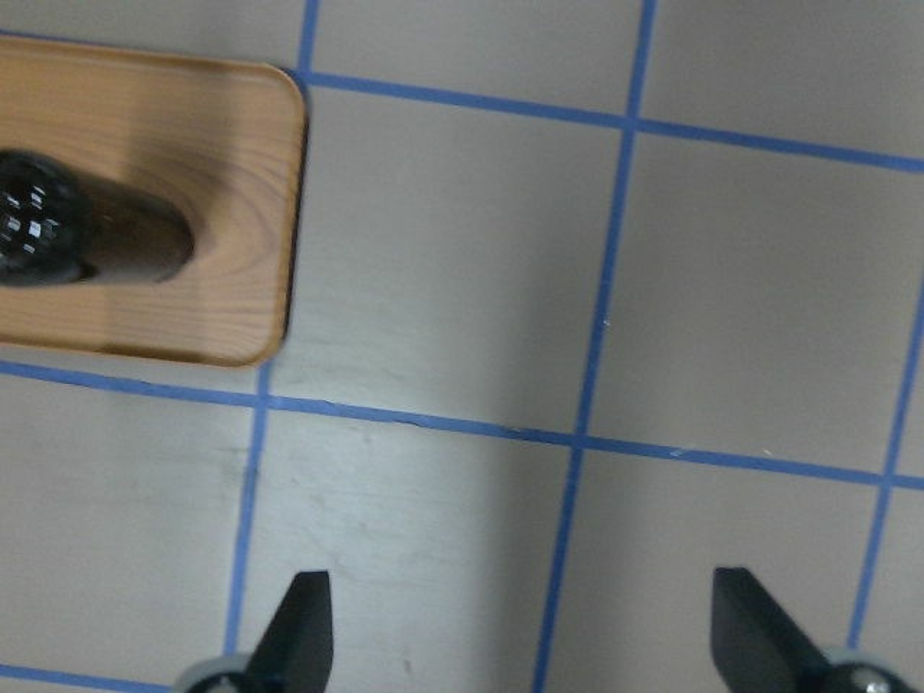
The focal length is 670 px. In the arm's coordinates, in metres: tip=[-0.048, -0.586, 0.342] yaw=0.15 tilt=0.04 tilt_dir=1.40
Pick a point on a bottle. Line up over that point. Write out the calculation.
Bottle: pixel (75, 227)
Going straight down, the gripper lands at: (477, 392)
Gap right in the picture ≈ -0.205 m
Gap up in the picture ≈ 0.109 m
Picture right, in the arm's axes = (cos(yaw), sin(yaw)) = (cos(0.15), sin(0.15)) = (0.989, 0.149)
Picture up, in the arm's axes = (-sin(yaw), cos(yaw)) = (-0.149, 0.989)
Move = gap right * picture right + gap up * picture up = -0.205 * (0.989, 0.149) + 0.109 * (-0.149, 0.989) = (-0.219, 0.077) m
New position = tip + move = (-0.048, -0.586) + (-0.219, 0.077) = (-0.267, -0.509) m
Length of the move = sqrt((-0.219)^2 + 0.077^2) = 0.232 m
Already lined up (within 0.02 m)? 0.232 >= 0.02, so no
